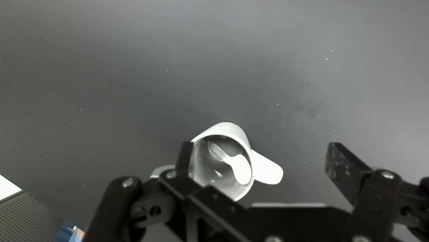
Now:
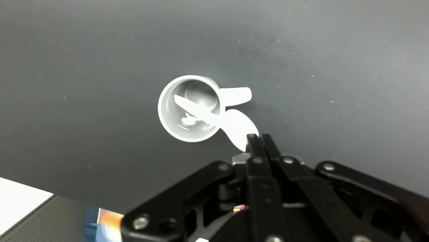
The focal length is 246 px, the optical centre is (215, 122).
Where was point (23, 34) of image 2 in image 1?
[61, 37]
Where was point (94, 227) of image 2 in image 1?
[70, 232]
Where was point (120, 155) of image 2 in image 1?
hidden
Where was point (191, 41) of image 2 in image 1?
[228, 91]
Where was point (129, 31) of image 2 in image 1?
[168, 64]
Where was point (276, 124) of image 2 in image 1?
[293, 200]
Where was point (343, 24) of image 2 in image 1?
[392, 119]
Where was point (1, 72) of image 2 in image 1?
[28, 66]
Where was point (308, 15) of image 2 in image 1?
[357, 99]
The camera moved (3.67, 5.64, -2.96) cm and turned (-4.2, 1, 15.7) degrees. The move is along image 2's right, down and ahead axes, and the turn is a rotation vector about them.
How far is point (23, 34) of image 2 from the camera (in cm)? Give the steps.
Match in image 1: (61, 37)
Lens distortion: small
Corrected for the turn = (61, 37) rotated by (4.2, -1, -15.7) degrees = (31, 63)
Parallax in y = 63 - 34 = 29 px
Pixels from centre = 63 - 122 = -59 px
Depth = (focal length * move down - pixels from centre * move ahead) / parallax = (246 * 5.64 - (-59) * (-2.96)) / 29 = (1387.44 - 174.64) / 29 = 1212.8 / 29 = 41.8 cm
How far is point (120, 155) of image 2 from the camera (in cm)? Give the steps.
Match in image 1: hidden, so can't triangulate
Estimated depth ~ 47.0 cm
